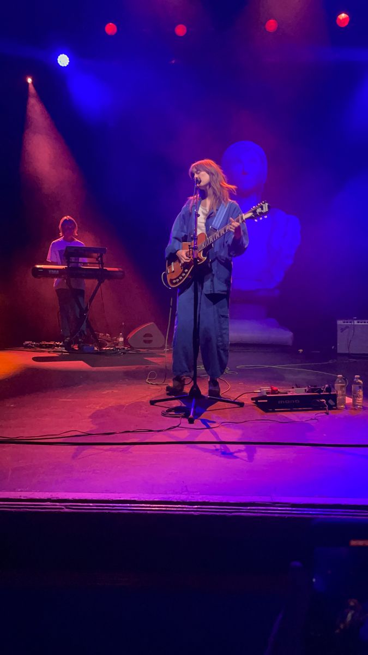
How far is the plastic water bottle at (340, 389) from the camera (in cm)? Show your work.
Opposite edges: (340, 374), (340, 408)
Actual size ≈ 27.5 cm
Size in pixels = 408 − 374 = 34 px
Focal length ≈ 460 px
Distance from the camera = focal length × actual size / size in pixels = 460 × 27.5 / 34 = 372.1 cm
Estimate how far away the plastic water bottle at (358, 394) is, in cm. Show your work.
Opposite edges: (357, 375), (357, 409)
Actual size ≈ 27.2 cm
Size in pixels = 409 − 375 = 34 px
Distance from the camera = focal length × actual size / size in pixels = 460 × 27.2 / 34 = 368.0 cm
